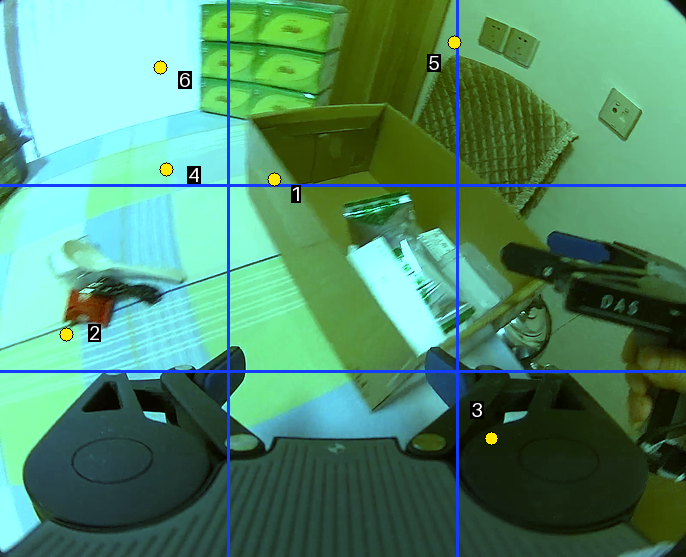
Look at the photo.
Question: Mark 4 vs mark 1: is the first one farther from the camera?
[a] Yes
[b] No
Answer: a

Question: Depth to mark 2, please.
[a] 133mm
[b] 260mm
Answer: b

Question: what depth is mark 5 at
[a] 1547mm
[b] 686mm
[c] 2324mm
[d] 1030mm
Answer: b

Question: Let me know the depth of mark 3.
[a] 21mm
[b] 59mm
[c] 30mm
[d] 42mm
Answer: b

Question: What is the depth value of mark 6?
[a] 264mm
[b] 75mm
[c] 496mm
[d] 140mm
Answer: c

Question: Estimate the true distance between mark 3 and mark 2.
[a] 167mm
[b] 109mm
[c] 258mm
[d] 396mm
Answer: d

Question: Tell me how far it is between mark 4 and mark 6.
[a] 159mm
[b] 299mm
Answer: b

